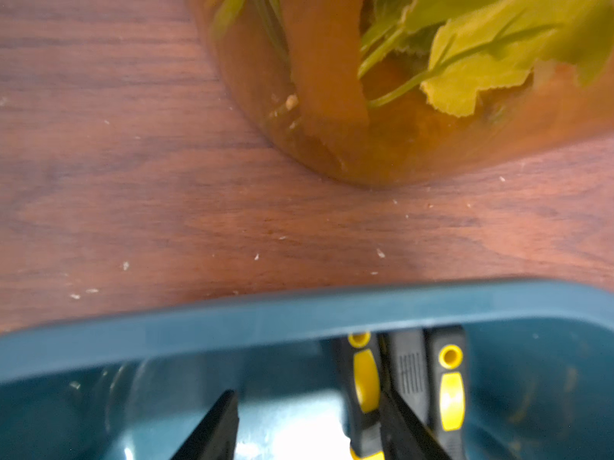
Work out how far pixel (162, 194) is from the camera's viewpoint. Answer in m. 0.095 metres or so.
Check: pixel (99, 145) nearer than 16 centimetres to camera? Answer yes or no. yes
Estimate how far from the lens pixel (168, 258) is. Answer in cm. Somewhere near 9.5 centimetres.
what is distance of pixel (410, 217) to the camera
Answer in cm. It's roughly 10.6 centimetres from the lens.
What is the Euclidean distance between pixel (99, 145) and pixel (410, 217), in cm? Straight line: 11.9 centimetres.
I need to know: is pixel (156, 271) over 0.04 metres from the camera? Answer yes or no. yes
